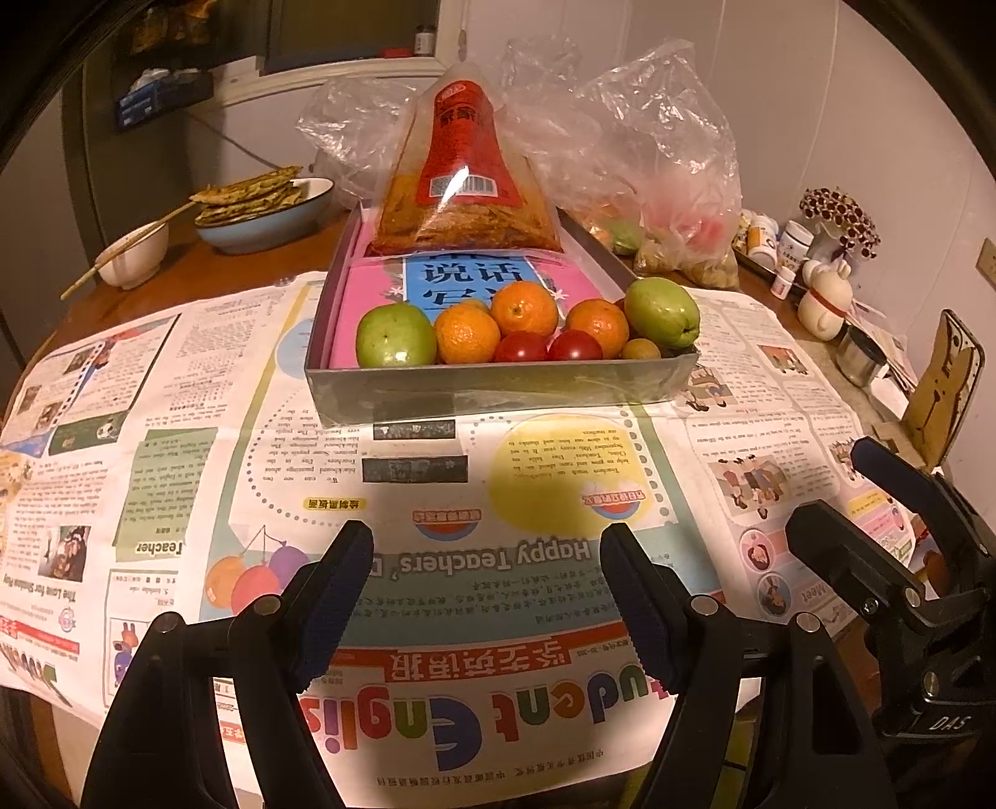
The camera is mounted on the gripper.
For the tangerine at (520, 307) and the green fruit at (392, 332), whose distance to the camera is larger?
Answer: the tangerine
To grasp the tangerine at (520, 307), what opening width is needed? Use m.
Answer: 0.039 m
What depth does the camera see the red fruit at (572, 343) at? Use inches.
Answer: 8.0 in
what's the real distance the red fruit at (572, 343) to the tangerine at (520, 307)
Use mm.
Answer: 37 mm
